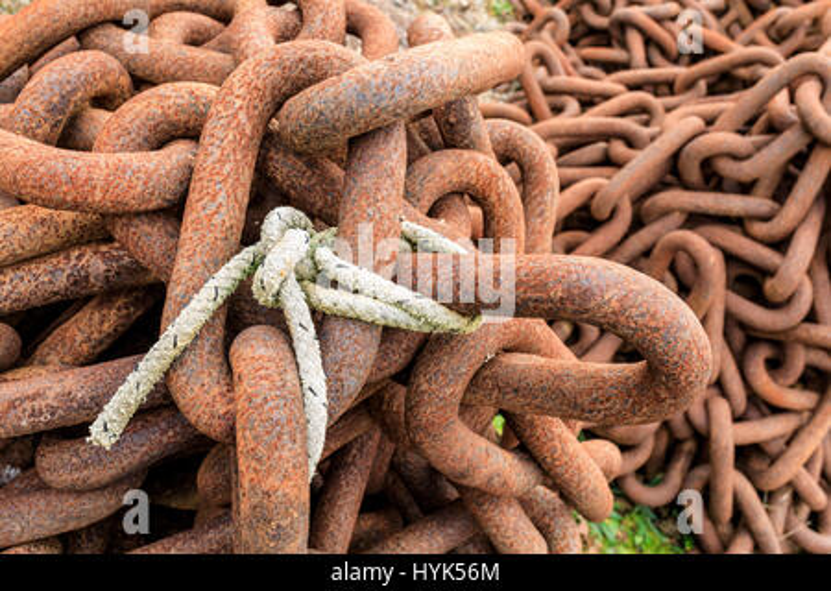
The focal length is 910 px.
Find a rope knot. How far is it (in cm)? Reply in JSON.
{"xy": [290, 292], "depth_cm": 73.1}
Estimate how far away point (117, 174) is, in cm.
74.6
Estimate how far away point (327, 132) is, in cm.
73.7
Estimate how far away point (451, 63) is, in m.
0.749
